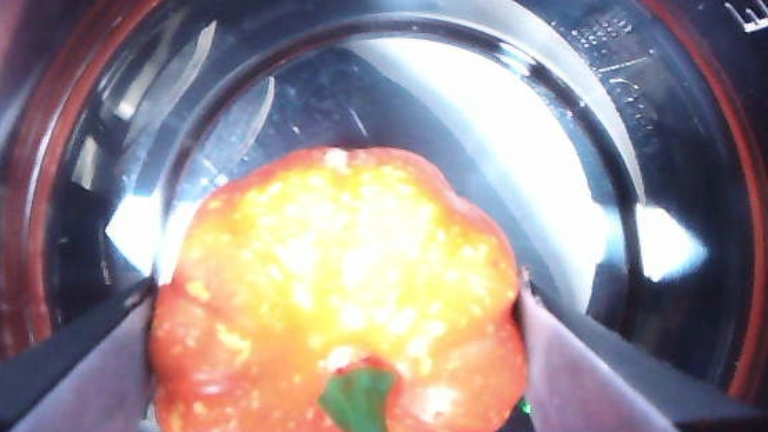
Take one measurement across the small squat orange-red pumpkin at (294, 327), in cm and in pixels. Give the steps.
Actual size ≈ 6.7 cm
Edge pixels: (154, 327), (518, 327)
Apparent size = 518 - 154 = 364 px
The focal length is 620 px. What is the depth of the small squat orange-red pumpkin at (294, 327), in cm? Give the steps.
Distance = focal length * actual size / apparent size = 620 * 6.7 / 364 = 11.4 cm
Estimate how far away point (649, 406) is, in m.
0.08
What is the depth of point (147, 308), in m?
0.11
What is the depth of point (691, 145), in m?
0.16
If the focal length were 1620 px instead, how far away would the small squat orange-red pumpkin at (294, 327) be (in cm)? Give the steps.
Distance = focal length * actual size / apparent size = 1620 * 6.7 / 364 = 29.8 cm
